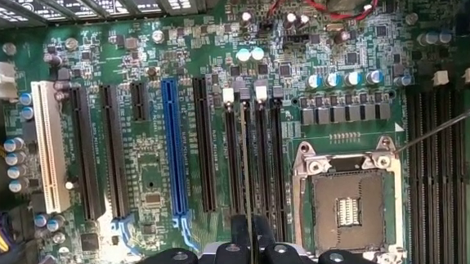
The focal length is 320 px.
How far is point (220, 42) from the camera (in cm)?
21.7
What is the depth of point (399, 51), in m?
0.218
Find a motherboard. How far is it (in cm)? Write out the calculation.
Pixel: (154, 130)
Opposite edges: (7, 143), (409, 117)
Size in pixels = √((409 − 7)² + (143 − 117)²) = 403 px
Real size ≈ 27.4 cm
Distance from the camera = focal length × real size ÷ size in pixels = 320 × 27.4 ÷ 403 = 21.8 cm
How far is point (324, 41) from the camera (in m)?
0.217
